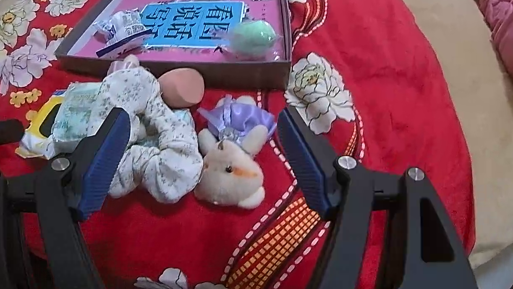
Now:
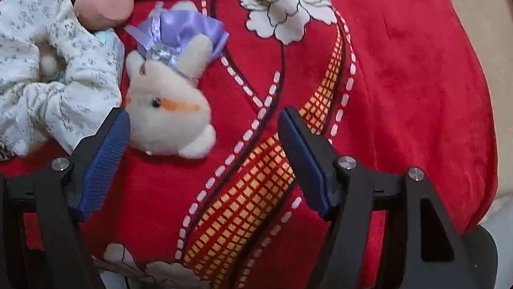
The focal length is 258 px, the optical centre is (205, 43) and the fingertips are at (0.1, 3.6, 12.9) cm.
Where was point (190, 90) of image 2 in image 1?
[251, 163]
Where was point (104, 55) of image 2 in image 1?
[190, 131]
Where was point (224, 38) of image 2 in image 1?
[274, 126]
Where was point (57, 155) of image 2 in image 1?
[142, 198]
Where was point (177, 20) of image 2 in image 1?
[243, 112]
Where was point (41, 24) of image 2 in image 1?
[143, 101]
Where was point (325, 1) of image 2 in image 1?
[348, 102]
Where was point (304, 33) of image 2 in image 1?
[331, 128]
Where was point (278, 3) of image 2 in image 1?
[314, 104]
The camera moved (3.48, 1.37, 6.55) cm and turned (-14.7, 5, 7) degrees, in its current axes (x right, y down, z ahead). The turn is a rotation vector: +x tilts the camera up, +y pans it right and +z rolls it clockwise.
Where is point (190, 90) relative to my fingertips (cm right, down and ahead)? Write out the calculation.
Match in image 1: (251, 163)
Lens distortion: too large to triangulate
Depth by eye ≈ 13.3 cm
Right of the camera = (x - centre x) × depth / focal length = (190 - 205) × 13.3 / 258 = -0.8 cm
Down from the camera = (y - centre y) × depth / focal length = (90 - 43) × 13.3 / 258 = 2.4 cm
Offset = (right, down, depth) - fingertips = (-0.8, 2.4, 13.3) - (0.1, 3.6, 12.9) = (-0.9, -1.2, 0.4) cm
Between the fingers? maybe
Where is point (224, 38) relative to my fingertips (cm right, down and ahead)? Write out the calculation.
Match in image 1: (274, 126)
Lens distortion: too large to triangulate
Depth by eye ≈ 17.1 cm
Right of the camera = (x - centre x) × depth / focal length = (224 - 205) × 17.1 / 258 = 1.3 cm
Down from the camera = (y - centre y) × depth / focal length = (38 - 43) × 17.1 / 258 = -0.3 cm
Offset = (right, down, depth) - fingertips = (1.3, -0.3, 17.1) - (0.1, 3.6, 12.9) = (1.2, -3.9, 4.2) cm
Between the fingers? no
